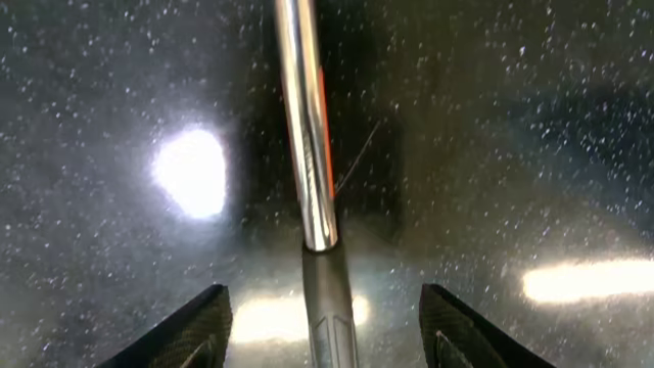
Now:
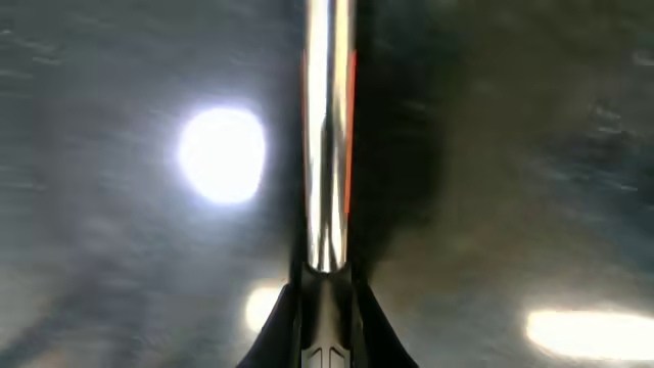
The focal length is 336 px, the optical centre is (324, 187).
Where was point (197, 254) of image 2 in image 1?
[109, 236]
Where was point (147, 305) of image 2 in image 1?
[77, 294]
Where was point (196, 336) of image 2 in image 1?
[131, 316]
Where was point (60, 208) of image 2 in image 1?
out of view
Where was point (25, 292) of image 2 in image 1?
out of view
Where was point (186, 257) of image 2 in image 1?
[100, 241]
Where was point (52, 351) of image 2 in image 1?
out of view
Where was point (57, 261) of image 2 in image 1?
out of view
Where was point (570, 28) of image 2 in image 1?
out of view
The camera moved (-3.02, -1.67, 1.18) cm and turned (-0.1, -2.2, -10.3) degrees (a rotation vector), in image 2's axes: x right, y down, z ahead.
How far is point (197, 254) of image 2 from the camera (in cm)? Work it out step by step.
In image 1: (109, 236)
Lens distortion: small
With the camera's turn undone = (109, 236) rotated by (0.1, 2.2, 10.3) degrees = (122, 197)
Disparity in x = 122 - 197 = -75 px
Pixels from centre = 122 - 324 = -202 px
Depth = (focal length × move right - pixels from centre × move ahead) / disparity = (336 × (-3.02) - (-202) × 1.18) / (-75) = (-1014.72 - (-238.36)) / (-75) = -776.36 / (-75) = 10.4 cm
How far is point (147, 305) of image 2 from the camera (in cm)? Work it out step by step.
In image 1: (77, 294)
Lens distortion: small
With the camera's turn undone = (77, 294) rotated by (0.1, 2.2, 10.3) degrees = (82, 247)
Disparity in x = 82 - 147 = -65 px
Pixels from centre = 82 - 324 = -242 px
Depth = (focal length × move right - pixels from centre × move ahead) / disparity = (336 × (-3.02) - (-242) × 1.18) / (-65) = (-1014.72 - (-285.56)) / (-65) = -729.16 / (-65) = 11.2 cm
